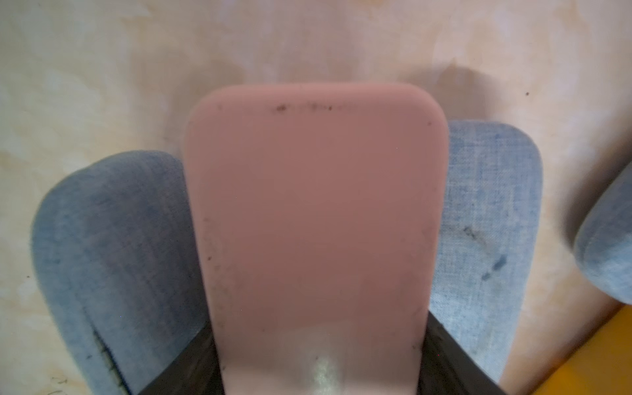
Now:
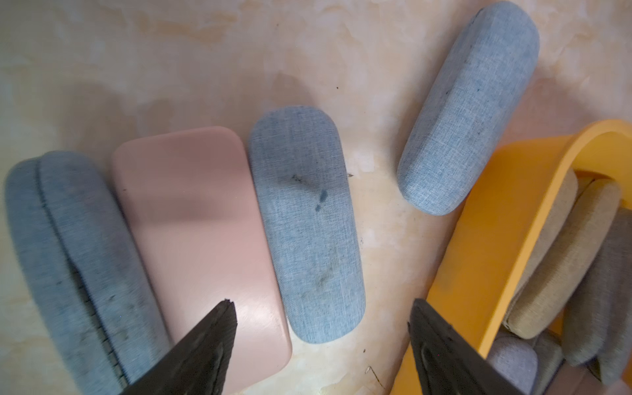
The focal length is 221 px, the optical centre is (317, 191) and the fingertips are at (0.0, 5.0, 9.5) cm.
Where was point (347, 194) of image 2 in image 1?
[530, 264]
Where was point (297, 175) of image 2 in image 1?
[472, 229]
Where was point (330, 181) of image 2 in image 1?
[516, 244]
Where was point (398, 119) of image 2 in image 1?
[598, 151]
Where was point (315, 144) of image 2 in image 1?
[512, 188]
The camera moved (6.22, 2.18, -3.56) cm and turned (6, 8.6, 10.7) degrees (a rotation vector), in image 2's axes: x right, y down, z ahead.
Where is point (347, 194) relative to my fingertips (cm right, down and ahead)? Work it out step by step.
Same point in image 1: (530, 264)
Lens distortion: small
Without the rotation = (530, 264) rotated by (-6, -8.6, -10.7) degrees = (489, 245)
Shift in x = 489 - 347 = 142 px
Pixels from centre = 489 - 317 = 172 px
Depth = (focal length * move right - pixels from centre * move ahead) / shift = (221 * 6.22 - 172 * (-3.56)) / 142 = (1374.62 - (-612.32)) / 142 = 1986.94 / 142 = 14.0 cm
Right of the camera = (x - centre x) * depth / focal length = (347 - 317) * 14.0 / 221 = 1.9 cm
Down from the camera = (y - centre y) * depth / focal length = (194 - 191) * 14.0 / 221 = 0.2 cm
From the fingertips = (right, down, depth) - fingertips = (1.9, 0.2, 14.0) - (0.0, 5.0, 9.5) = (1.9, -4.8, 4.5) cm
If I closed now, would that point be between the fingertips? no
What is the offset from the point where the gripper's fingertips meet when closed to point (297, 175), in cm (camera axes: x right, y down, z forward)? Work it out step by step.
Same point in image 1: (472, 229)
Lens distortion: small
Without the rotation = (472, 229) rotated by (-6, -8.6, -10.7) degrees = (435, 224)
Shift in x = 435 - 297 = 138 px
Pixels from centre = 435 - 317 = 118 px
Depth = (focal length * move right - pixels from centre * move ahead) / shift = (221 * 6.22 - 118 * (-3.56)) / 138 = (1374.62 - (-420.08)) / 138 = 1794.7 / 138 = 13.0 cm
Right of the camera = (x - centre x) * depth / focal length = (297 - 317) * 13.0 / 221 = -1.2 cm
Down from the camera = (y - centre y) * depth / focal length = (175 - 191) * 13.0 / 221 = -0.9 cm
From the fingertips = (right, down, depth) - fingertips = (-1.2, -0.9, 13.0) - (0.0, 5.0, 9.5) = (-1.2, -5.9, 3.5) cm
If I closed now, would that point be between the fingertips? no
